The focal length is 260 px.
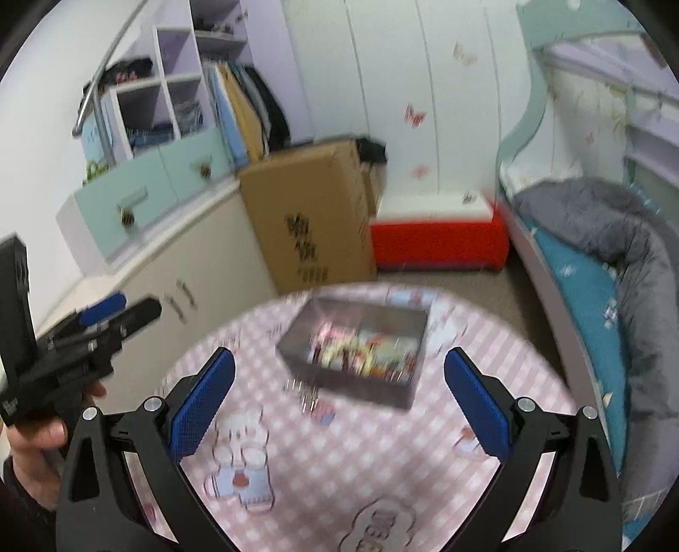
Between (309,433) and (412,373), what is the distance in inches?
5.10

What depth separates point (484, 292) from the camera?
1.266 meters

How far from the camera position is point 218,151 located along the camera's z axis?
3.186 feet

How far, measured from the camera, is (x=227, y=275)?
96.5 centimetres

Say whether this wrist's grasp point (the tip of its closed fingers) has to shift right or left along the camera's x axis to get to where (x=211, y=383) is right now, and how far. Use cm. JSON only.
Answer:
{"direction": "left", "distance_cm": 4.9}

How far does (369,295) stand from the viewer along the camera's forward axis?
39.6 cm

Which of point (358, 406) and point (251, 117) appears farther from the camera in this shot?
point (251, 117)

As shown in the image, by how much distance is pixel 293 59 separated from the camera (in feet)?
3.566

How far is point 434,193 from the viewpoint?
1.469m

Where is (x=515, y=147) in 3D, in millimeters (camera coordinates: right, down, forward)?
(1025, -750, 1126)

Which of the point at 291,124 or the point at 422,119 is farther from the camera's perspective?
the point at 291,124

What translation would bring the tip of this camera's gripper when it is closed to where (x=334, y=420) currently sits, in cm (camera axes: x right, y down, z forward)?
(-0.6, 11.6, 12.0)

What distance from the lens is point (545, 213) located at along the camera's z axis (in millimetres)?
886

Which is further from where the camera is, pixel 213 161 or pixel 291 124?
pixel 291 124

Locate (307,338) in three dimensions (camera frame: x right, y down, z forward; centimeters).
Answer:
(-3.8, 7.6, 31.9)

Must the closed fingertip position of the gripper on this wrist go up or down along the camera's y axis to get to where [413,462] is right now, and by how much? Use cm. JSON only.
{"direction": "down", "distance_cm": 13.8}

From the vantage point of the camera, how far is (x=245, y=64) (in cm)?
100.9

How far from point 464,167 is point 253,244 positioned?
1.248 meters

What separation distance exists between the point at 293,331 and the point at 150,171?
819 millimetres

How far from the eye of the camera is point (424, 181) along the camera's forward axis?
4.793 ft

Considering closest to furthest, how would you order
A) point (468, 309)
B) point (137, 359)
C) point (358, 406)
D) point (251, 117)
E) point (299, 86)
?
1. point (358, 406)
2. point (468, 309)
3. point (137, 359)
4. point (251, 117)
5. point (299, 86)

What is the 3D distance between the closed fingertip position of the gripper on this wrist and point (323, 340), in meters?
0.210

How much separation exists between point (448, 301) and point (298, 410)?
0.242 meters

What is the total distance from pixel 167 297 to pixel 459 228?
1303 millimetres

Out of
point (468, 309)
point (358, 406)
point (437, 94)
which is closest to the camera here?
point (358, 406)

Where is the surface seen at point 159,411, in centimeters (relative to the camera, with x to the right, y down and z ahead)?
(-5.5, 4.1, 5.9)

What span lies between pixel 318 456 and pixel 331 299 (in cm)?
18.1
